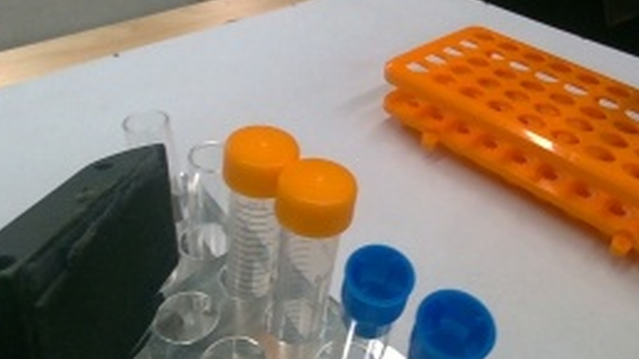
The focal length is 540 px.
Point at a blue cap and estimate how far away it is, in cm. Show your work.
Location: (454, 335)
Opposite edges: (412, 332), (487, 351)
Apparent span = sqrt((487 - 412)**2 + (351 - 332)**2) = 77 px
Actual span ~ 1.6 cm
Distance from the camera = focal length * actual span / apparent span = 540 * 1.6 / 77 = 11.2 cm
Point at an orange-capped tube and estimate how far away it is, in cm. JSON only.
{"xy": [318, 184], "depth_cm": 13.7}
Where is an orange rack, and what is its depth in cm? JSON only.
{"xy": [578, 137], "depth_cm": 32.1}
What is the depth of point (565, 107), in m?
0.349
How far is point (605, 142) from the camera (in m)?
0.330
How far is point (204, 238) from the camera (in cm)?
19.2
